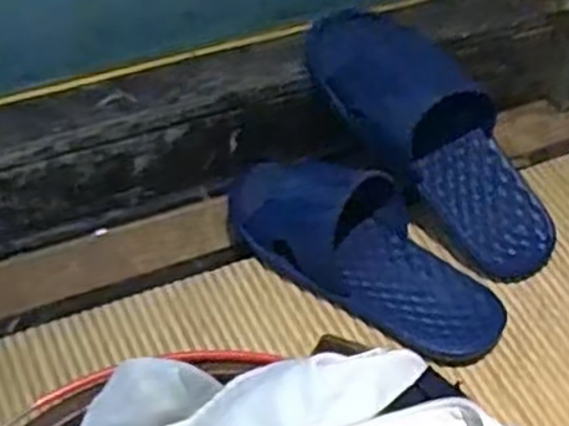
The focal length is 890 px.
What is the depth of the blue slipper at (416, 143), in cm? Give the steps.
Opposite edges: (332, 14), (544, 266)
Physical size parallel to the image plane ≈ 27.9 cm
Size in the image = sqrt((544 - 332)^2 + (266 - 14)^2) = 329 px
Depth = focal length * physical size / size in the image = 890 * 27.9 / 329 = 75.5 cm
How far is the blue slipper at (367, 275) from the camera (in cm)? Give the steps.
Opposite edges: (240, 176), (505, 327)
Physical size parallel to the image plane ≈ 25.1 cm
Size in the image = sqrt((505 - 240)^2 + (327 - 176)^2) = 305 px
Depth = focal length * physical size / size in the image = 890 * 25.1 / 305 = 73.2 cm
